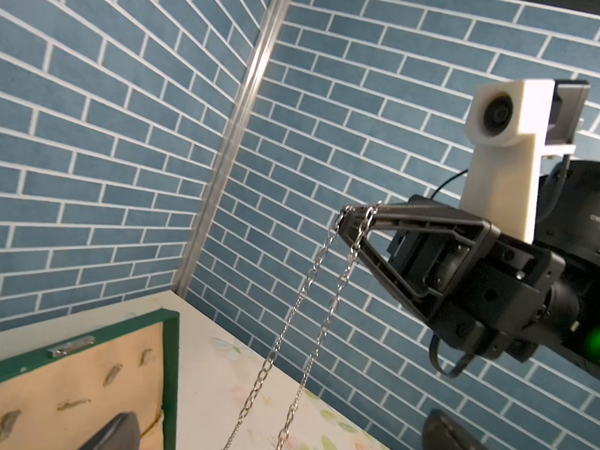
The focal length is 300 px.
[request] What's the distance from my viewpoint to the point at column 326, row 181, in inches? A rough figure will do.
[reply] 28 in.
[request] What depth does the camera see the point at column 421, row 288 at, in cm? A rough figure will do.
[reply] 18 cm.
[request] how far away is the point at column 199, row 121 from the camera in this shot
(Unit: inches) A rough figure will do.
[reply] 26 in.
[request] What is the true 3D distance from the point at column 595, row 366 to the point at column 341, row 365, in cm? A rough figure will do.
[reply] 53 cm.
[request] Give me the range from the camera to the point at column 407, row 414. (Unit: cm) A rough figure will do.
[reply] 64 cm.
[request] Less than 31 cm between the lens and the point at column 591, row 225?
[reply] Yes.
